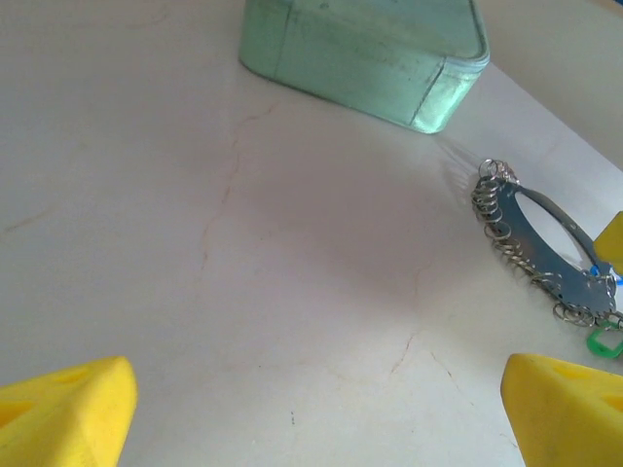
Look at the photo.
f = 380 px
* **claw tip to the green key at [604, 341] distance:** 13.3 inches.
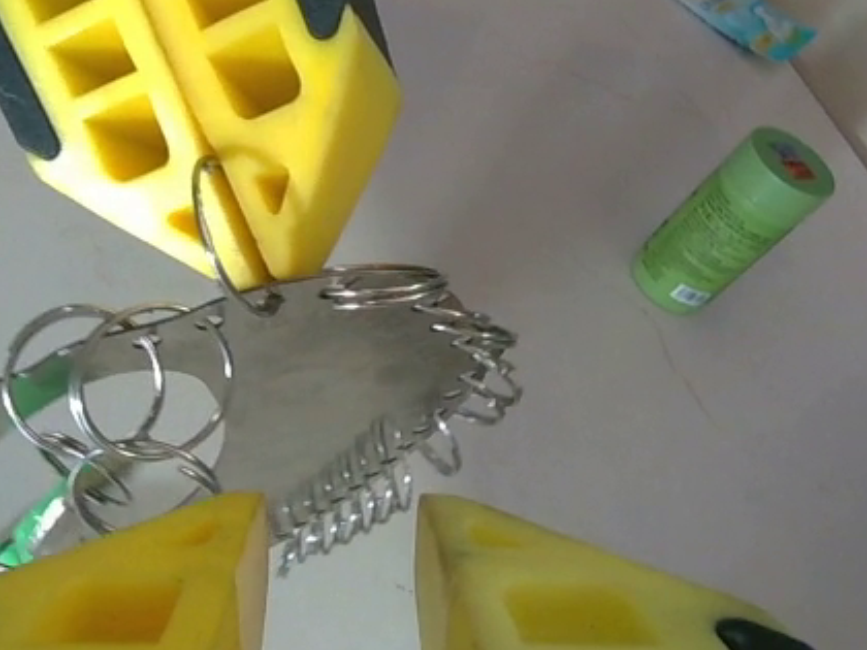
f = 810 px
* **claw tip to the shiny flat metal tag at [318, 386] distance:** 1.4 inches.
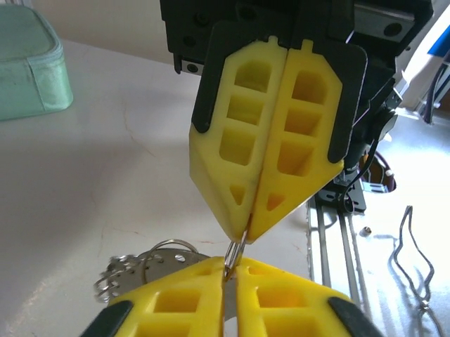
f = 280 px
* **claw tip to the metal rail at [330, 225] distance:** 11.5 inches.
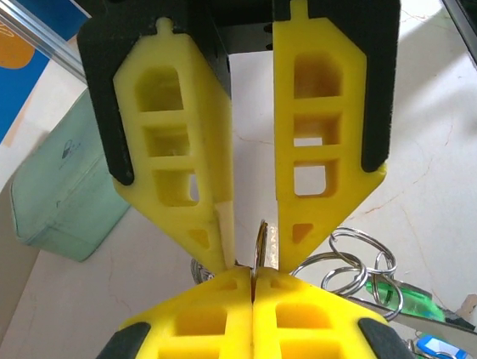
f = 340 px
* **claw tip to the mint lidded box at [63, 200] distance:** 17.2 inches.
